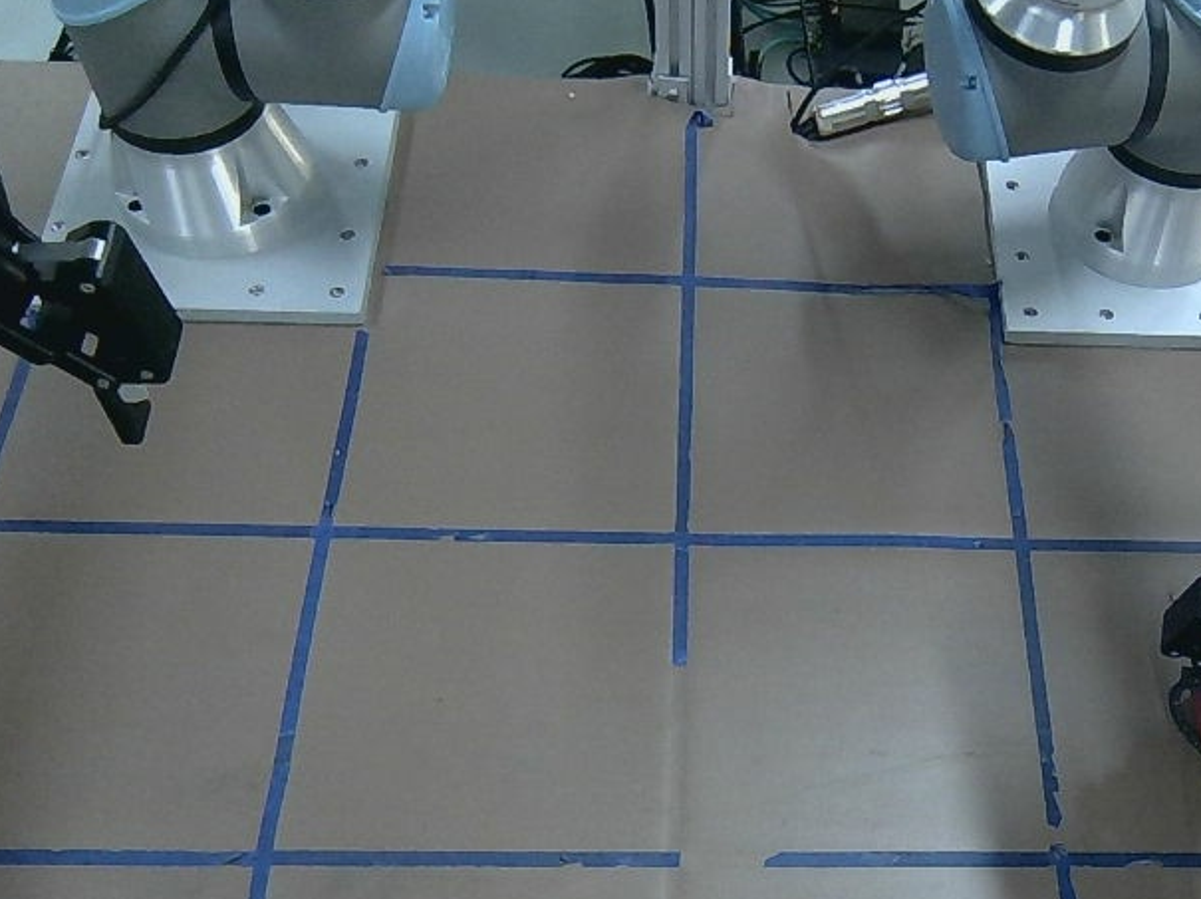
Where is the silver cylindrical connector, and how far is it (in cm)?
(898, 100), 117.8 cm
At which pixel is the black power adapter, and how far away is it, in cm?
(862, 10), 222.9 cm
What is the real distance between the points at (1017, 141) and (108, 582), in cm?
68.7
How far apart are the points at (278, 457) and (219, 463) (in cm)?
4.1
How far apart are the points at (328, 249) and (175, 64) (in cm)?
17.9
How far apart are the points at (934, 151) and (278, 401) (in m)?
0.574
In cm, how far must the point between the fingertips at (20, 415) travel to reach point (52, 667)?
38.6
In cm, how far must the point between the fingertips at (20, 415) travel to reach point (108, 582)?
39.8
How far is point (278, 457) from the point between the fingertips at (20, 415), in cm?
42.9
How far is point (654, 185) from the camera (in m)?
1.143
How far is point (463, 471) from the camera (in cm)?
99.2
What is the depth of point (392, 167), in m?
1.135
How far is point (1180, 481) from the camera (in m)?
1.020
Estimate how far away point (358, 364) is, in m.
1.036
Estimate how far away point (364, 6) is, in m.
0.895
